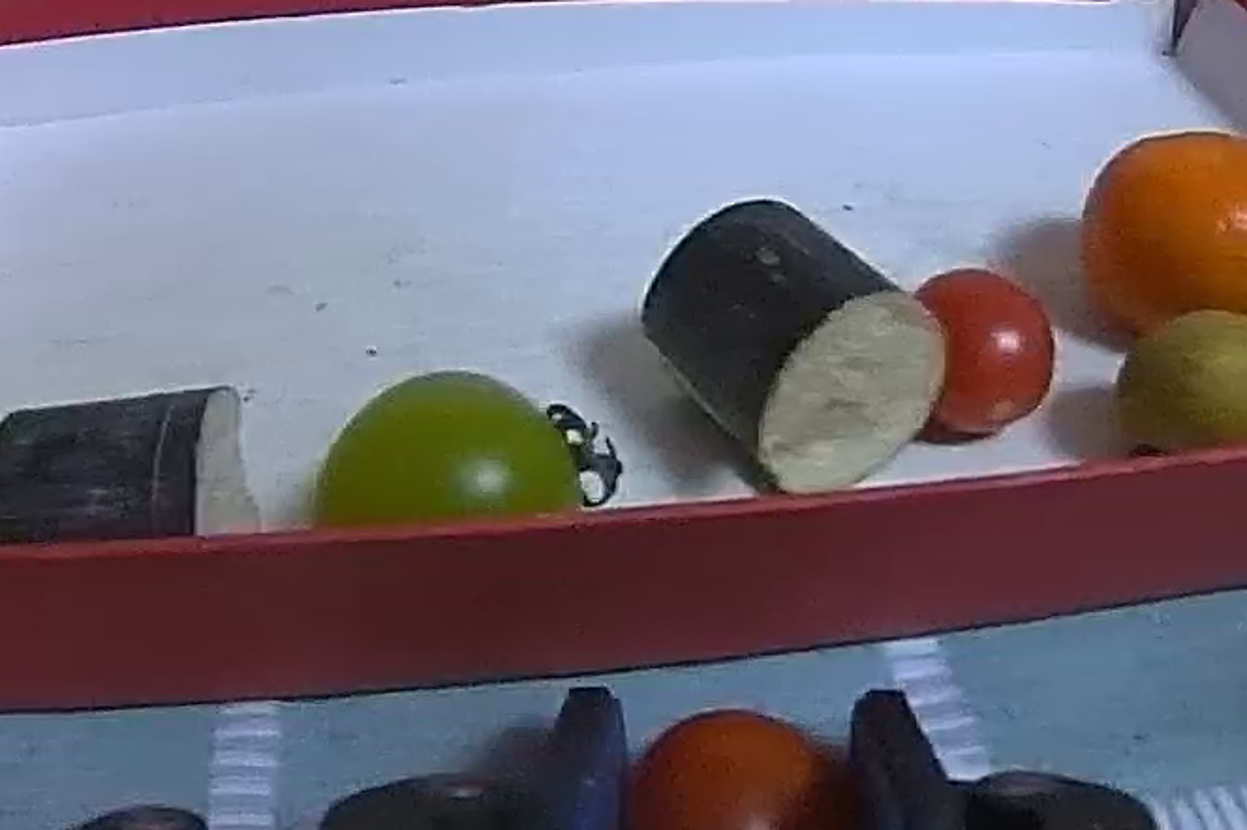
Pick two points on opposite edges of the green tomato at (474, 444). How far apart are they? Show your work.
True size ≈ 2.9 cm
Edges: (328, 452), (566, 440)
Size in pixels = √((566 − 328)² + (452 − 440)²) = 238 px
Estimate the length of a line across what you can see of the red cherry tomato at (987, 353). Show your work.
True size ≈ 2.5 cm
Edges: (980, 269), (995, 431)
Size in pixels = √((995 − 980)² + (431 − 269)²) = 163 px
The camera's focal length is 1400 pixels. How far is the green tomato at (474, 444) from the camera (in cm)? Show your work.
Distance from the camera = focal length × true size ÷ size in pixels = 1400 × 2.9 ÷ 238 = 17.1 cm
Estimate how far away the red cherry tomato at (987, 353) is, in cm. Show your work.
Distance from the camera = focal length × true size ÷ size in pixels = 1400 × 2.5 ÷ 163 = 21.5 cm
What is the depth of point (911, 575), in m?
0.170
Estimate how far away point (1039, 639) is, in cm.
18.4
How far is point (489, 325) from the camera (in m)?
0.232
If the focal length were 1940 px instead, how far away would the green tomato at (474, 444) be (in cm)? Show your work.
Distance from the camera = focal length × true size ÷ size in pixels = 1940 × 2.9 ÷ 238 = 23.6 cm
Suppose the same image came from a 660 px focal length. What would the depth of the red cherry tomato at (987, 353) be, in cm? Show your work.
Distance from the camera = focal length × true size ÷ size in pixels = 660 × 2.5 ÷ 163 = 10.1 cm
